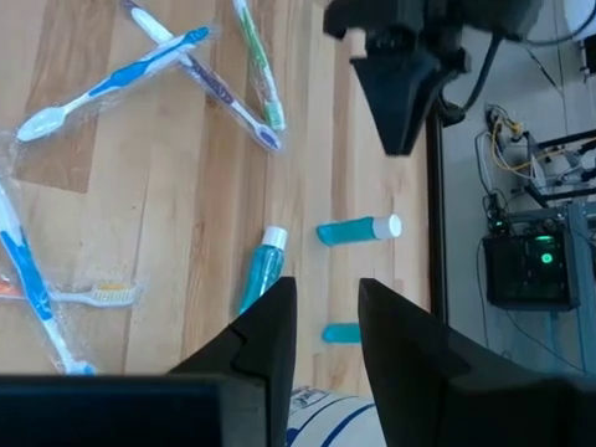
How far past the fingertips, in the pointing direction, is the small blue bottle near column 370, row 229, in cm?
The small blue bottle near column 370, row 229: 28.3 cm.

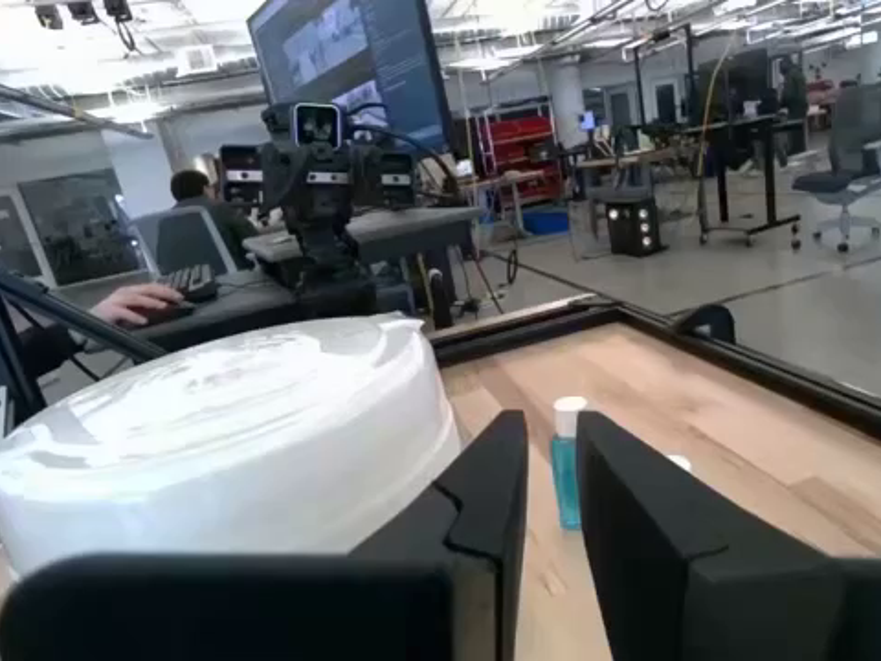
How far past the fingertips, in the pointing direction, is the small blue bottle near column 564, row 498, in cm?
The small blue bottle near column 564, row 498: 24.9 cm.

